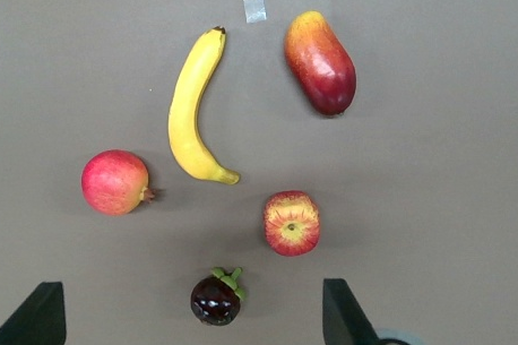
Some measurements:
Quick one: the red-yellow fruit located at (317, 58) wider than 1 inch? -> Yes.
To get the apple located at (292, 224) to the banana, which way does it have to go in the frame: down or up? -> Up.
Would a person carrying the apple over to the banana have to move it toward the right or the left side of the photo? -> Left.
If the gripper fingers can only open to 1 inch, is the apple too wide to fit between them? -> Yes.
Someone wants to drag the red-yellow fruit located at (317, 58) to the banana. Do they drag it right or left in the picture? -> Left.
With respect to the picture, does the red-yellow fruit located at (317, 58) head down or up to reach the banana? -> Down.
